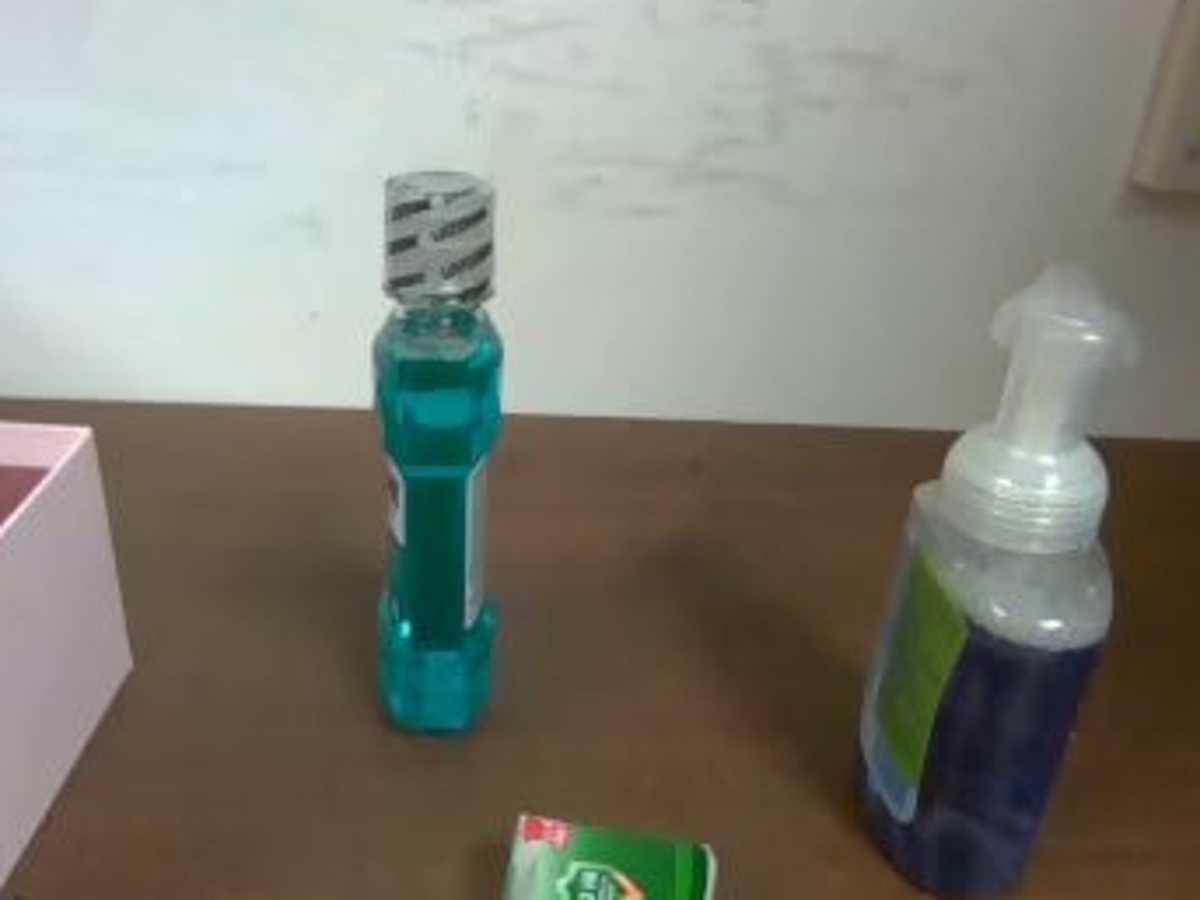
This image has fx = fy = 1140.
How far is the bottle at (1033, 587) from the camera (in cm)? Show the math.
Physical size ≈ 5.5 cm
Endpoints: (903, 556), (1111, 606)
Size in the image = √((1111 − 903)² + (606 − 556)²) = 214 px
Distance from the camera = focal length × physical size ÷ size in the image = 1140 × 5.5 ÷ 214 = 29.3 cm
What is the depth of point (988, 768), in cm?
31.2
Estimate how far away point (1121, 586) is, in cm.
50.7
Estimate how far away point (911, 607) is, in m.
0.324
